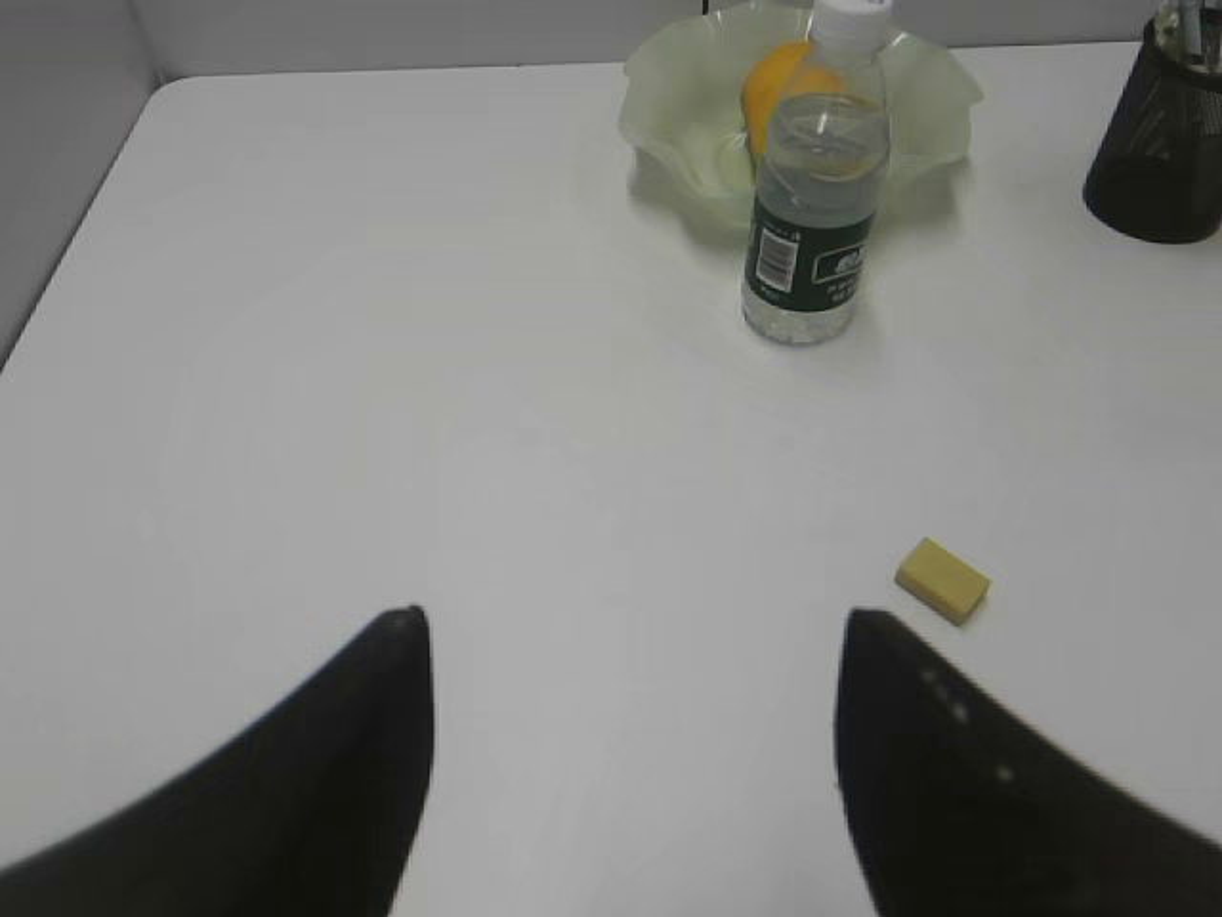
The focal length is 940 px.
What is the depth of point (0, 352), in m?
0.491
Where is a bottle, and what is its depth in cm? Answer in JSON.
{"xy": [821, 172], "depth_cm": 41.4}
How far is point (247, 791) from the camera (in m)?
0.077
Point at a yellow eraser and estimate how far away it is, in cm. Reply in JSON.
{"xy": [930, 572], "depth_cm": 38.3}
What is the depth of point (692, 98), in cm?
60.3
